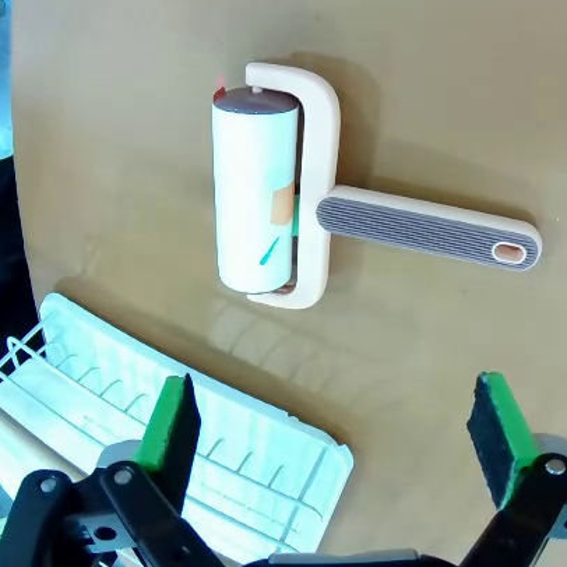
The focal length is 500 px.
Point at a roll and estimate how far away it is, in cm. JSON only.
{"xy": [253, 120], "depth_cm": 21.1}
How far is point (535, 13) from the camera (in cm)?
19.5
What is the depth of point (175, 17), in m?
0.245
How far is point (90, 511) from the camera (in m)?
0.085
